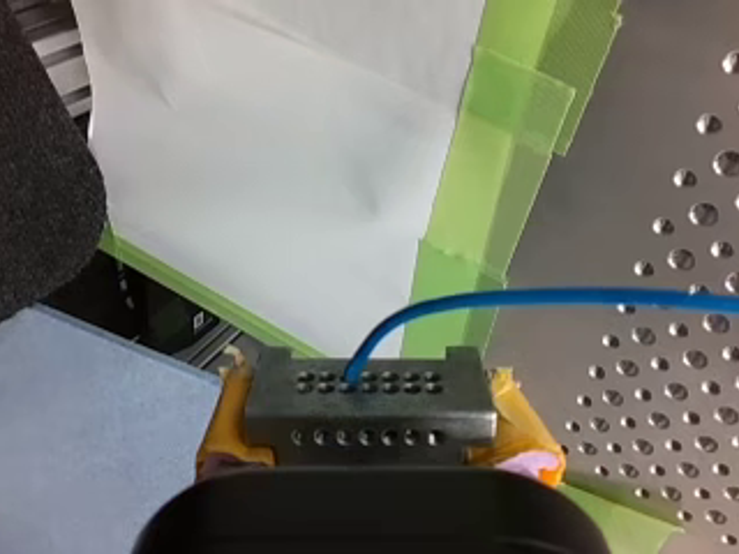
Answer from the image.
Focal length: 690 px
How much distance separates the camera from the surface at <61, 340>? No need to be exact.
about 0.47 meters
How far is the surface at <342, 287> located from the surface at <255, 227>? No need to be exact.
about 0.06 meters
At what distance from the camera does the surface at <342, 287> appear? No need to be exact.
about 0.37 meters
Along the viewing direction, how far away is the surface at <227, 287>? No need to be exact.
about 0.45 meters
How big is the depth gap between the surface at <255, 227> and the surface at <442, 81>? No need to be exact.
about 0.13 meters
Find out if the surface at <530, 61> is farther than 0.4 meters from the camera
no
If I'm looking through this camera, how far away is the surface at <317, 128>? No need to be exact.
about 0.32 meters
